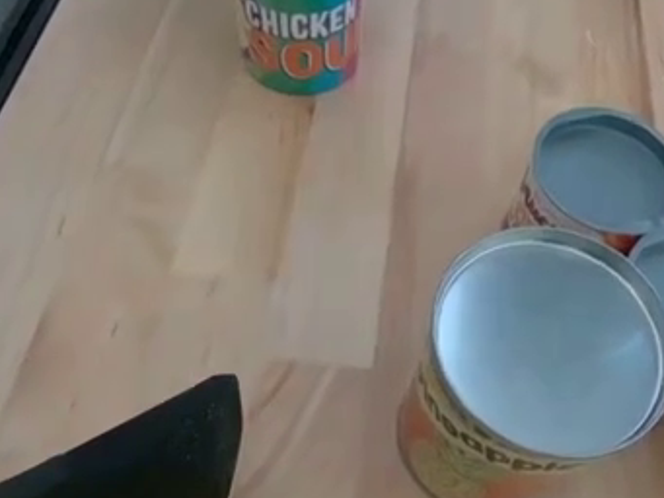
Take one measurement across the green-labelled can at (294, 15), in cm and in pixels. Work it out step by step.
Physical size ≈ 5.7 cm
Endpoints: (240, 15), (361, 15)
Size in the image = 361 − 240 = 121 px
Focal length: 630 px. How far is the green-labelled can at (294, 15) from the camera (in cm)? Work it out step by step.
Depth = focal length × physical size ÷ size in the image = 630 × 5.7 ÷ 121 = 29.7 cm
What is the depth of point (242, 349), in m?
0.262
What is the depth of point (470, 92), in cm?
34.5
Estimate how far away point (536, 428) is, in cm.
15.9
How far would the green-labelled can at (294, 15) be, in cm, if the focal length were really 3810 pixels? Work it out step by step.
Depth = focal length × physical size ÷ size in the image = 3810 × 5.7 ÷ 121 = 179.5 cm
